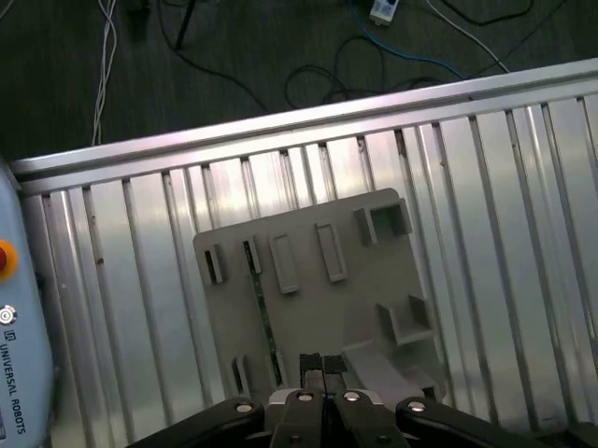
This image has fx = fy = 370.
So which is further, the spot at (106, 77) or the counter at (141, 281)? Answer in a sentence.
Of the spot at (106, 77) and the counter at (141, 281), the camera is farther from the spot at (106, 77).

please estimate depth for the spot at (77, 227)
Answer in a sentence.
The spot at (77, 227) lies at roughly 36 cm from the camera.

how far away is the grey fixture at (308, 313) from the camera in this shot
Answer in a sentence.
The estimated depth of the grey fixture at (308, 313) from the camera is 36 cm.

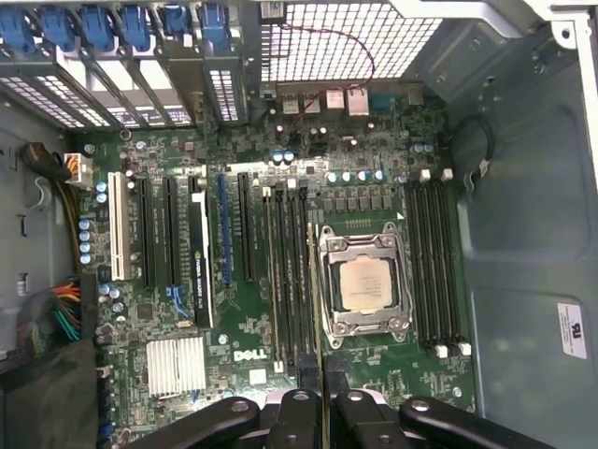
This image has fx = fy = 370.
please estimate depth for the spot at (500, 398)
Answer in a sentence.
The spot at (500, 398) lies at roughly 29 cm from the camera.

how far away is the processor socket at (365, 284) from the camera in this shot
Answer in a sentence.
The estimated depth of the processor socket at (365, 284) from the camera is 31 cm.

